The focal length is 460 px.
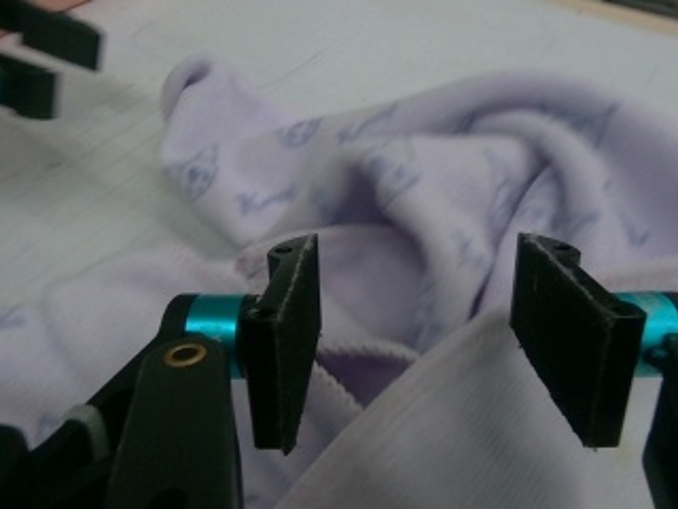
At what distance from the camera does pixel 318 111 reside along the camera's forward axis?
287 mm

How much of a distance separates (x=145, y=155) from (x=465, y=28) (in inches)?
9.60

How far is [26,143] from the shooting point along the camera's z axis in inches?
11.38

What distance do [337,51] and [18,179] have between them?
215 mm

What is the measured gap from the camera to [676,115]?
262 mm

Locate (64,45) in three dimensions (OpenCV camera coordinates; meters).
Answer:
(-0.147, -0.112, 0.256)

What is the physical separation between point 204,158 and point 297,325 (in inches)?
6.53

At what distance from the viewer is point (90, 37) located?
0.25 m

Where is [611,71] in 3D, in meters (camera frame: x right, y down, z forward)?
(0.182, -0.122, 0.293)

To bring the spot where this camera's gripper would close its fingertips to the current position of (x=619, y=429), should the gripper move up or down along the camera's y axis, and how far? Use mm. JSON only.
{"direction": "down", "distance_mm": 20}

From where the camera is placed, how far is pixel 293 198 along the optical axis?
0.703 ft

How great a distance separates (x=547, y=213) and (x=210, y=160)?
0.16 m

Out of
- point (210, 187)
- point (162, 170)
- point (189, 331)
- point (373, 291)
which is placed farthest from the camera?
point (162, 170)

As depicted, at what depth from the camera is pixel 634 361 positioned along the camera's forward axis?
0.07 metres

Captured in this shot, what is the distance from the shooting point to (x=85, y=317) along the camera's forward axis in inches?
7.53

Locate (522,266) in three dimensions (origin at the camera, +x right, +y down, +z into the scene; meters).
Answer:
(0.041, 0.003, 0.101)

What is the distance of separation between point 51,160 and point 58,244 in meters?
0.07

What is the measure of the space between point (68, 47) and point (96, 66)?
0.01 meters

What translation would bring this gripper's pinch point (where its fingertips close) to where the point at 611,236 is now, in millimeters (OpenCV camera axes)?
(98, -16, 74)

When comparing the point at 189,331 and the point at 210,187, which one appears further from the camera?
the point at 210,187

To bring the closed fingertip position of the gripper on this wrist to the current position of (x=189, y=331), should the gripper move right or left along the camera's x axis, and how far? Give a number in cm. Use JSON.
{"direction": "left", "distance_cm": 4.1}

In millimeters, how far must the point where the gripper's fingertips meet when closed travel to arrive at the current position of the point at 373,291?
74

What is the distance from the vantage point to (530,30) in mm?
329

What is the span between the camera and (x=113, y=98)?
12.30 inches

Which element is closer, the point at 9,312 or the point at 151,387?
the point at 151,387

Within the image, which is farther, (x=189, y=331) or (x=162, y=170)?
(x=162, y=170)

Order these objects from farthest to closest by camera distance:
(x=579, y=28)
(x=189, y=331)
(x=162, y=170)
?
(x=579, y=28) → (x=162, y=170) → (x=189, y=331)
